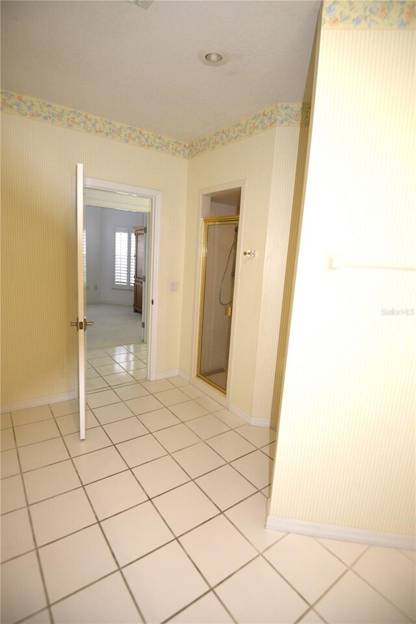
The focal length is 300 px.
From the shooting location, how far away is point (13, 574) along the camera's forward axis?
141 centimetres

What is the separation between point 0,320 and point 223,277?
7.38ft

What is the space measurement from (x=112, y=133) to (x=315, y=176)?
232 cm

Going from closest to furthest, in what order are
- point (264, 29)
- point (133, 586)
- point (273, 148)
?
point (133, 586) < point (264, 29) < point (273, 148)

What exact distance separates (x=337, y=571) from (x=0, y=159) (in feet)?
11.7

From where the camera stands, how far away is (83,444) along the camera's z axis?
239 cm

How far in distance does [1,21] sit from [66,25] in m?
0.36

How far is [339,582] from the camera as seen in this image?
1458 mm

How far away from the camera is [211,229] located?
133 inches

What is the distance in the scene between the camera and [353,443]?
1.62m

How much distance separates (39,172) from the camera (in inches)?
104

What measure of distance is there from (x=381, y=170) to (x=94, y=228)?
7457 millimetres

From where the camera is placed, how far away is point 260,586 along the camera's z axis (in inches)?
55.9

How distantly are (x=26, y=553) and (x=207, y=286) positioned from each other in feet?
8.67

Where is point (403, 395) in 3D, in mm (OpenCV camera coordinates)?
(996, 424, 1537)

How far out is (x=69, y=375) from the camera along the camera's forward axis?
305 centimetres

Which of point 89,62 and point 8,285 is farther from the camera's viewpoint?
point 8,285

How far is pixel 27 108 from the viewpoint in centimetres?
251

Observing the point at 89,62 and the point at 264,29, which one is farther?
the point at 89,62

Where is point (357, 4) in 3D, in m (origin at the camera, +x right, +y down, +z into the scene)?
(0.67, -1.38, 1.35)

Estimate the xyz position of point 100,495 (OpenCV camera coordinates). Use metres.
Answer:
(-0.68, 1.15, 1.90)

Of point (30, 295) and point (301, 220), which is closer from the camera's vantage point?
point (301, 220)

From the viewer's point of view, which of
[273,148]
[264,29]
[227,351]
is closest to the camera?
[264,29]
